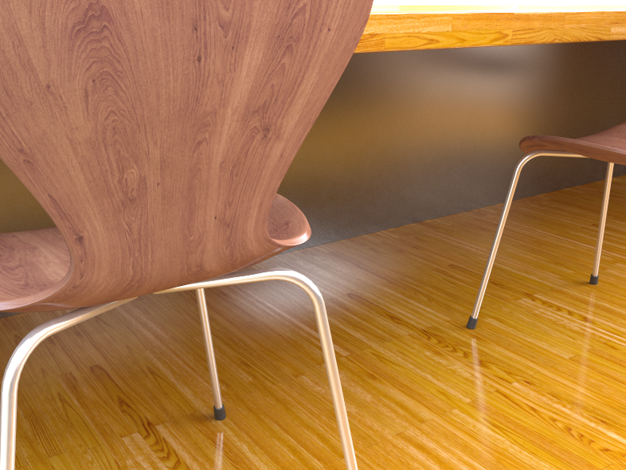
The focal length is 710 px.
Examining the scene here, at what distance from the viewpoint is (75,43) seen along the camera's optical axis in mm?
479

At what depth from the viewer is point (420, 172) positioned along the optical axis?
2.02 meters

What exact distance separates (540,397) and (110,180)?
2.89 feet

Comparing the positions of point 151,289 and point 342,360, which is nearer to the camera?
point 151,289

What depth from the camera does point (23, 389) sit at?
117cm

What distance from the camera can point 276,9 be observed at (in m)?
0.56

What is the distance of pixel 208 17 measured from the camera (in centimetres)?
52

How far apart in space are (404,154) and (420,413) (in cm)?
99

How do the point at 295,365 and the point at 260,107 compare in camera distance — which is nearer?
the point at 260,107

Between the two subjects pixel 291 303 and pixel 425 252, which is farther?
pixel 425 252

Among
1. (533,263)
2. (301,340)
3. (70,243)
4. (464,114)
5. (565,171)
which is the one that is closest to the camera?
(70,243)

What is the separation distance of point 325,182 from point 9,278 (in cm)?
123

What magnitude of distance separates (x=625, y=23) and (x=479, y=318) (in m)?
0.62

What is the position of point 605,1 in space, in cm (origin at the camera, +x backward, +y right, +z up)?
(-391, 162, 129)

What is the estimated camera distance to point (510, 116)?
7.19ft

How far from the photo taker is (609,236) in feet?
6.46

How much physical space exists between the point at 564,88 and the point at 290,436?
1.70 meters

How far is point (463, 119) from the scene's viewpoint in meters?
2.07

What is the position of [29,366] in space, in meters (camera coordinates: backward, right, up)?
(-1.24, -0.50, -0.23)

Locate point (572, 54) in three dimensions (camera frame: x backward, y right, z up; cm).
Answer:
(-229, 84, 58)

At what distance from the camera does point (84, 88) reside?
0.50 meters

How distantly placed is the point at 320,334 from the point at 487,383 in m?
0.59

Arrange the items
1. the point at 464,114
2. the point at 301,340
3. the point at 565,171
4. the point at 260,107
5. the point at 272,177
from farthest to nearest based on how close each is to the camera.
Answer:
the point at 565,171, the point at 464,114, the point at 301,340, the point at 272,177, the point at 260,107
